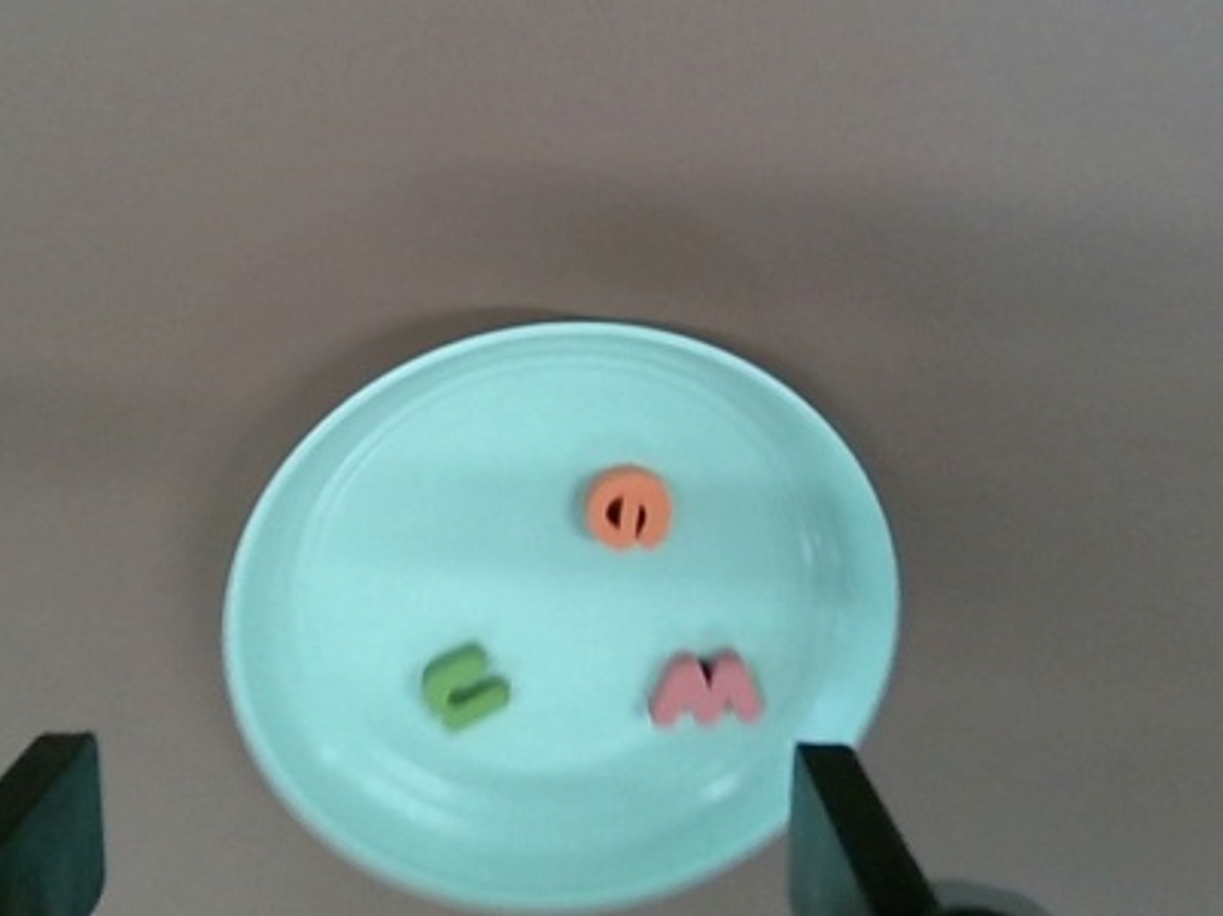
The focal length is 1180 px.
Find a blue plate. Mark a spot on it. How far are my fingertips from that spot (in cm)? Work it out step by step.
Where the fingertips would meet: at (456, 768), depth ~ 16.4 cm
Blue plate: at (415, 534), depth ~ 35.4 cm
Forward = object depth - fingertip depth = 35.4 - 16.4 = 19.0 cm
Right of the fingertips ~ -2.5 cm
Down from the fingertips ~ -0.1 cm
Total distance = sqrt(forward**2 + right**2 + down**2) = sqrt(19.0**2 + (-2.5)**2 + (-0.1)**2) = 19.2 cm
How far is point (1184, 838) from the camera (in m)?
0.417
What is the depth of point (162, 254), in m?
0.327
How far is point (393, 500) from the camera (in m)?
0.350
